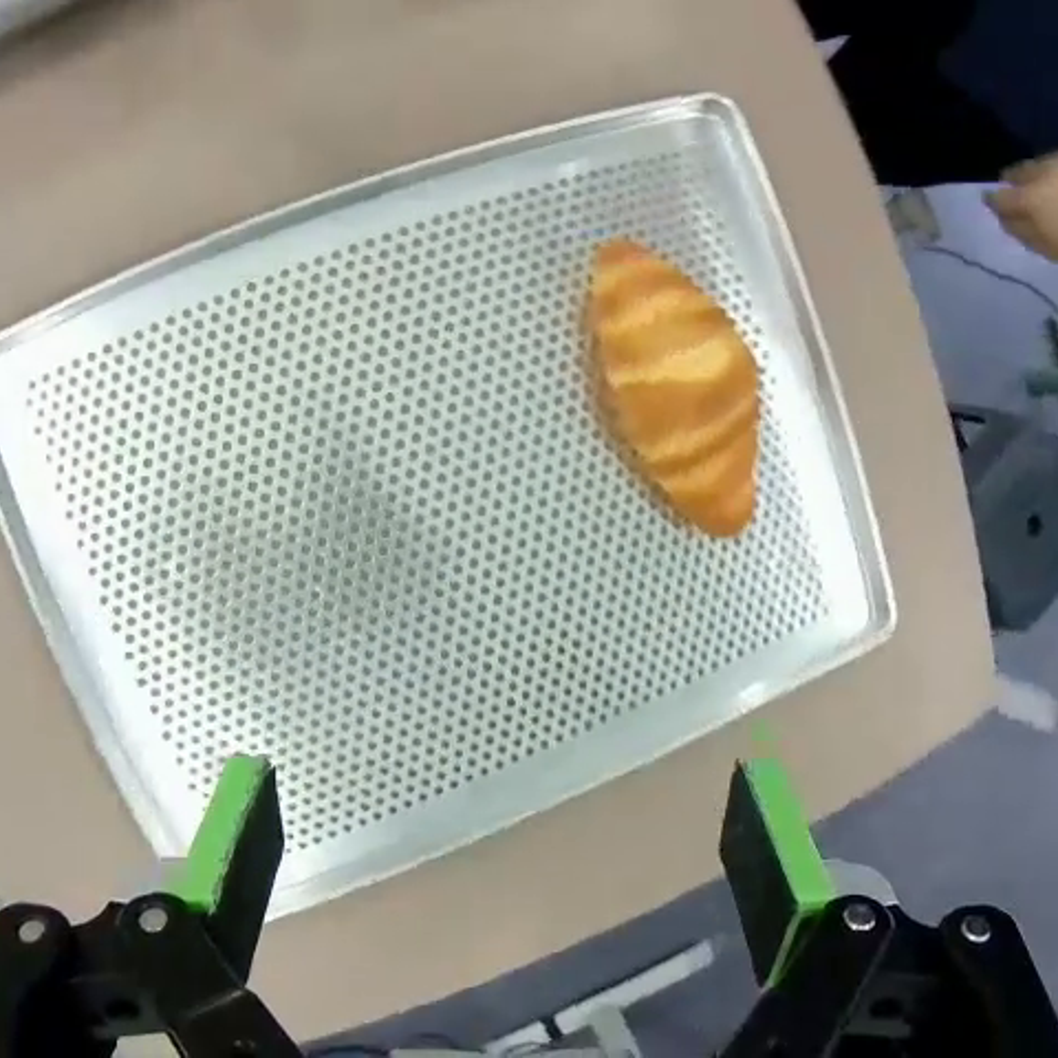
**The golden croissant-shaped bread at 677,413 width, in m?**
approximately 0.07 metres

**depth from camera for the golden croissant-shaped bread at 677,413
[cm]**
approximately 34 centimetres

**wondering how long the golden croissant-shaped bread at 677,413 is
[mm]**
approximately 133 millimetres

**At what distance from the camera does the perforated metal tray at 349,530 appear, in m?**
approximately 0.36 metres

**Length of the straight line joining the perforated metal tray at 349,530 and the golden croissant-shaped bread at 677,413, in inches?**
approximately 6 inches

